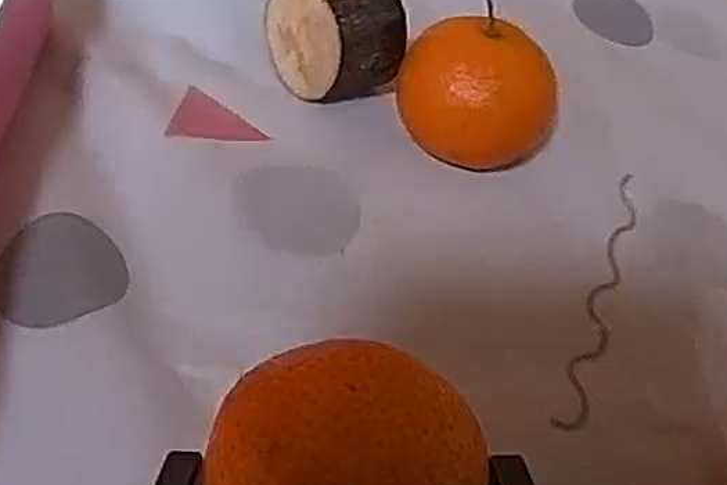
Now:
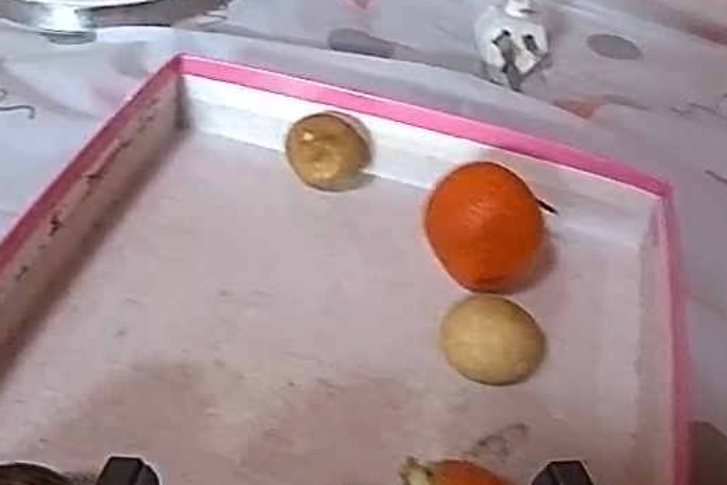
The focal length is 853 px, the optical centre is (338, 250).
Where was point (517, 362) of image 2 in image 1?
out of view
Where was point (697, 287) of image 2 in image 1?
[123, 56]
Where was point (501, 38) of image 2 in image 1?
out of view
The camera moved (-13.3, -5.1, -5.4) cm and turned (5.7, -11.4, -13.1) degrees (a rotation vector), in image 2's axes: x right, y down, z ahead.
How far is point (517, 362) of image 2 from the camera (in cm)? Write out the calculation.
Same point in image 1: out of view, so can't triangulate
Depth ≈ 23.2 cm
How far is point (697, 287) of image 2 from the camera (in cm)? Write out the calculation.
Same point in image 1: (123, 56)
Lens distortion: too large to triangulate
Depth ≈ 29.0 cm
